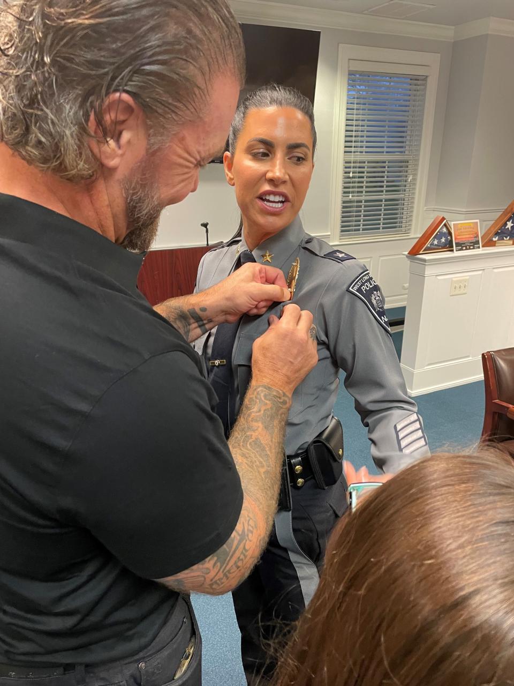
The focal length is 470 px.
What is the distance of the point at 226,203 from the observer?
4293mm

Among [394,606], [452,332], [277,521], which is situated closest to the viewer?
[394,606]

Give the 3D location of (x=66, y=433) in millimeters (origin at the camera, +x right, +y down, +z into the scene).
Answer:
(-197, 94, 488)

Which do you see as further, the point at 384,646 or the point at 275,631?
the point at 275,631

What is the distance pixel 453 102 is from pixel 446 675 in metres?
5.53

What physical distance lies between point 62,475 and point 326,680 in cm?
35

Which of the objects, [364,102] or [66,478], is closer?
[66,478]

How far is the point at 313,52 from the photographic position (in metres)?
3.88

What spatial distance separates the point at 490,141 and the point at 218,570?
5.32 m

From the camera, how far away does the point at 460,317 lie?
3424 millimetres

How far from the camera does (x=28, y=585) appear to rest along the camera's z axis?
0.63 meters

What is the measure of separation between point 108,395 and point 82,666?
0.48 m

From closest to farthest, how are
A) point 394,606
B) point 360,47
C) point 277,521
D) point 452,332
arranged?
point 394,606, point 277,521, point 452,332, point 360,47

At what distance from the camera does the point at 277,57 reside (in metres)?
3.77

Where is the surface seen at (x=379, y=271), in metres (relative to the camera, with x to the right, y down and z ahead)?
(1.35, -0.78, 5.18)

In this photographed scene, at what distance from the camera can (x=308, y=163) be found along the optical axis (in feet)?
3.68

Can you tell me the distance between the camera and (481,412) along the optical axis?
3.26 meters

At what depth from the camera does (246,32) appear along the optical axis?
3.60m

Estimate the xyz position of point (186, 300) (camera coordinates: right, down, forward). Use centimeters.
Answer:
(-17, -10, 116)

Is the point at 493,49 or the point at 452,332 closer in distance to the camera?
the point at 452,332

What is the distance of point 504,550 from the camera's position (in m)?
0.41

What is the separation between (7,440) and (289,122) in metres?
0.89

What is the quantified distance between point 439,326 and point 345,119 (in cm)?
240
